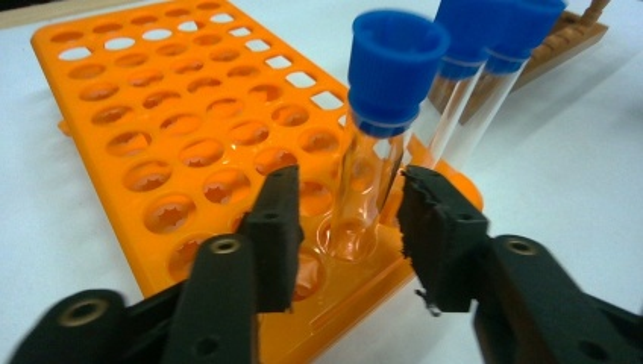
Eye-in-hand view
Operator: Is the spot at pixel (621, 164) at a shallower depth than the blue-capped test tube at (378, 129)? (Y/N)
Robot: N
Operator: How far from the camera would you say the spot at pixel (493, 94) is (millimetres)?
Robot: I'd say 99 millimetres.
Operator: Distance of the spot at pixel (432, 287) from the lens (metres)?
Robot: I'd say 0.078 metres.
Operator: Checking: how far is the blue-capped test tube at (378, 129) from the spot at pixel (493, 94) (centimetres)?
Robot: It comes to 5.5 centimetres.
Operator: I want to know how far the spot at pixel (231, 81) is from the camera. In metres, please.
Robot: 0.174 metres or so.
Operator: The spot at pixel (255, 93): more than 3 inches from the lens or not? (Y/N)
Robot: Y
